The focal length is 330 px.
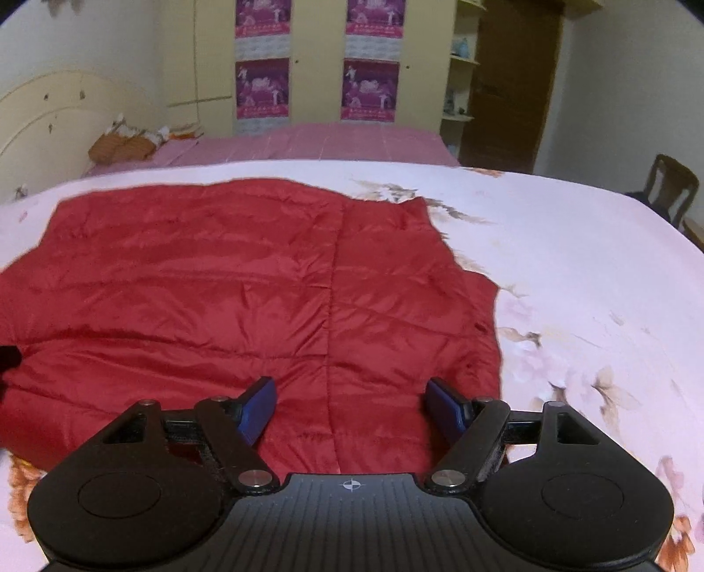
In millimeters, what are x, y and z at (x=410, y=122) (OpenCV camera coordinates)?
(393, -1281, 2055)

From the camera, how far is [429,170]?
47.3cm

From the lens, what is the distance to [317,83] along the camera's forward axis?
1840 mm

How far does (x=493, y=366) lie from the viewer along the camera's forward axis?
177 mm

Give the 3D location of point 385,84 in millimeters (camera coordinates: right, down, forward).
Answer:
(210, -1485, 1864)

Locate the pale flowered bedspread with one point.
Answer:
(594,286)

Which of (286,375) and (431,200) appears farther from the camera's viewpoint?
(431,200)

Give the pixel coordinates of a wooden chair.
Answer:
(669, 185)

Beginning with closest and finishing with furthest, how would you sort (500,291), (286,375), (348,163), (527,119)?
(286,375)
(500,291)
(348,163)
(527,119)

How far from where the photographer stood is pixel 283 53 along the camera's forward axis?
1.673m

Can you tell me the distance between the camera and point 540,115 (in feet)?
7.579

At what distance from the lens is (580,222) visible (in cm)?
39.1

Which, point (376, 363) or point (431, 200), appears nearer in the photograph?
point (376, 363)

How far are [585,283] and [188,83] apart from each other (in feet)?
8.283

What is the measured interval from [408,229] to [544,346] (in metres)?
0.144

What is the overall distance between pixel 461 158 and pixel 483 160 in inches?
8.61

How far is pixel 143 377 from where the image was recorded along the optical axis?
14.2 centimetres

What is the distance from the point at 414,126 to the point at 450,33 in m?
0.772

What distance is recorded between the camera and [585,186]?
1.758ft
